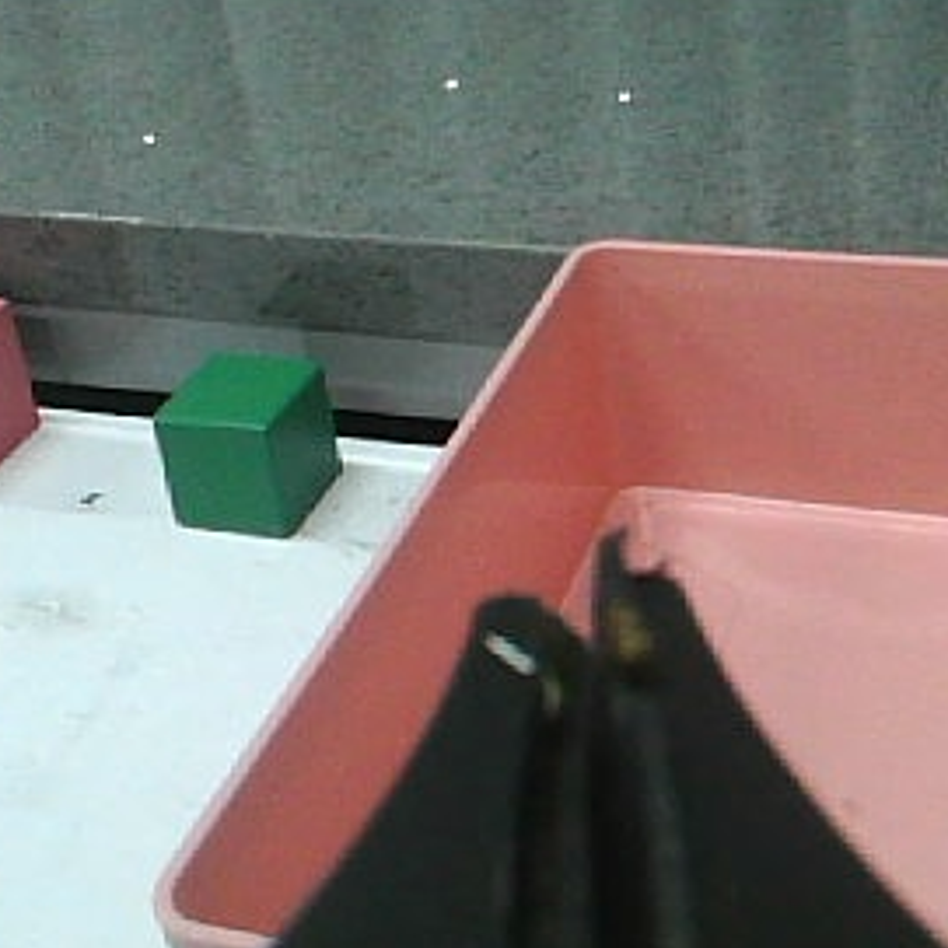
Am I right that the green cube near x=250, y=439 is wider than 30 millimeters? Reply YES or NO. YES
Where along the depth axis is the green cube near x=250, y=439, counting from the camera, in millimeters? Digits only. 625
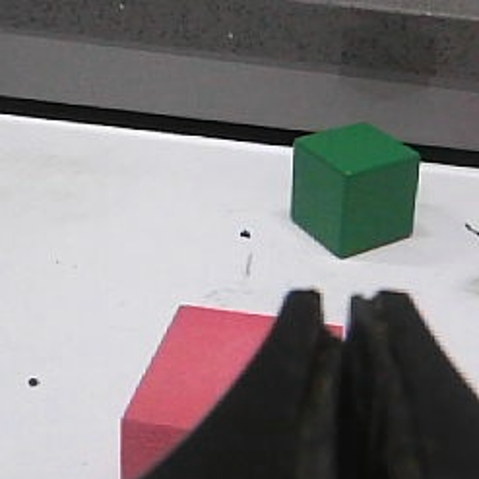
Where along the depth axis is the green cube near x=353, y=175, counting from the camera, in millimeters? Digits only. 464
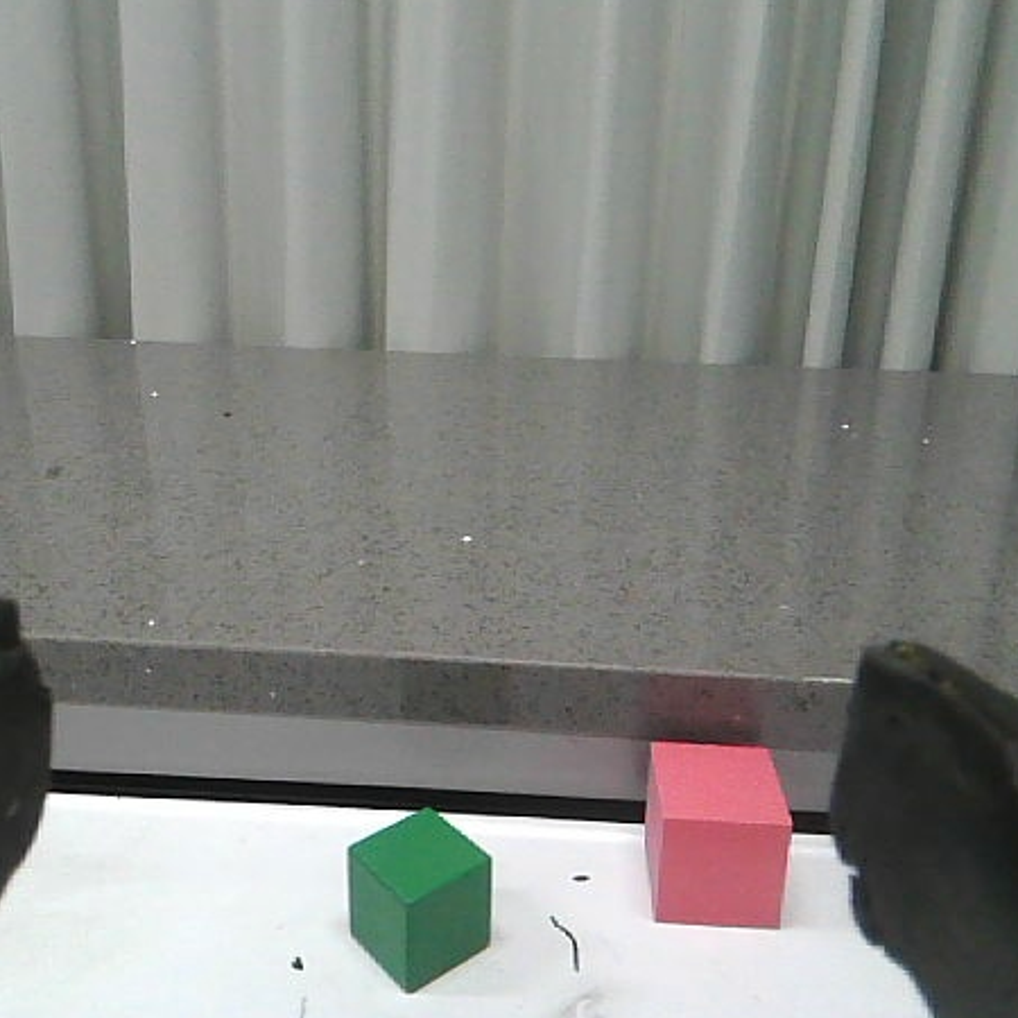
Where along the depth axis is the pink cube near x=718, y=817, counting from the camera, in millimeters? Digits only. 515
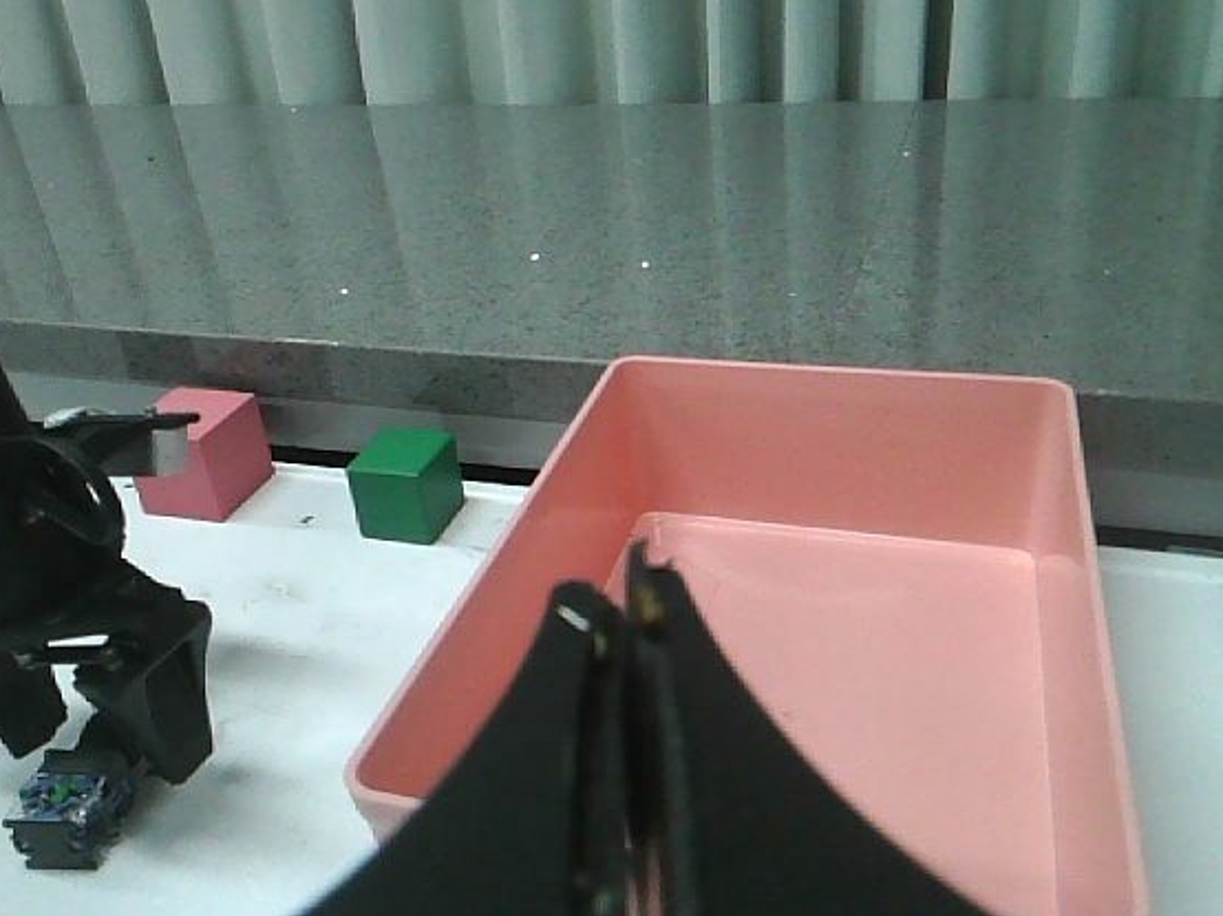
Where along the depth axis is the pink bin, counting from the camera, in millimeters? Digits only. 605
